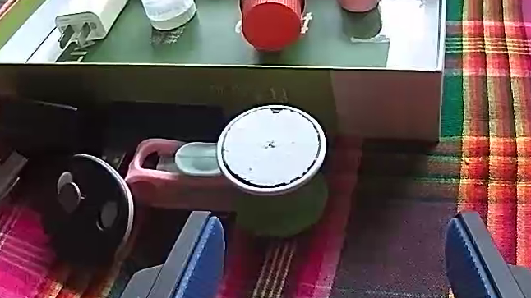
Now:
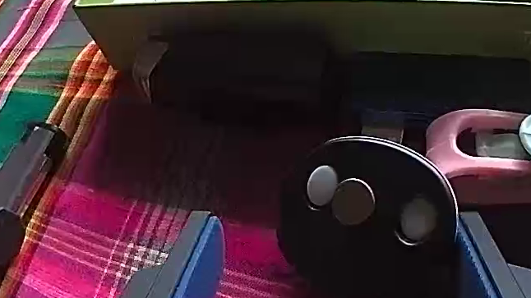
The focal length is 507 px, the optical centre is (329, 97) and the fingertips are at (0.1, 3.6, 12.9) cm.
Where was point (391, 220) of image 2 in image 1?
[96, 214]
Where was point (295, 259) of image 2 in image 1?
[45, 231]
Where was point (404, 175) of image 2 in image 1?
[104, 182]
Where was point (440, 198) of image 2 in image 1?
[120, 198]
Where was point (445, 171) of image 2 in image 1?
[126, 179]
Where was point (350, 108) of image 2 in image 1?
[122, 140]
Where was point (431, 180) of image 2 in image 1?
[115, 185]
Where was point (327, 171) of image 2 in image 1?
[67, 175]
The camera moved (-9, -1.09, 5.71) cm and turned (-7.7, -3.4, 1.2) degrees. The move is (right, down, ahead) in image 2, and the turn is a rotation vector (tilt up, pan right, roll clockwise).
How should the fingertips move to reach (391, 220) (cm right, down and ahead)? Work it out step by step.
Same point in image 1: (96, 214)
Lens distortion: too large to triangulate
Depth by eye ≈ 11.5 cm
Right of the camera = (x - centre x) × depth / focal length = (391 - 329) × 11.5 / 507 = 1.4 cm
Down from the camera = (y - centre y) × depth / focal length = (220 - 97) × 11.5 / 507 = 2.8 cm
From the fingertips = (right, down, depth) - fingertips = (1.4, 2.8, 11.5) - (0.1, 3.6, 12.9) = (1.3, -0.8, -1.4) cm
Would the fingertips close on that exact spot? maybe
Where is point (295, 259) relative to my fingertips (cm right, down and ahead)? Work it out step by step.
Same point in image 1: (45, 231)
Lens distortion: too large to triangulate
Depth by eye ≈ 12.4 cm
Right of the camera ≈ -0.9 cm
Down from the camera ≈ 4.1 cm
From the fingertips = (right, down, depth) - fingertips = (-0.9, 4.1, 12.4) - (0.1, 3.6, 12.9) = (-1.0, 0.5, -0.5) cm
Would the fingertips close on that exact spot? yes
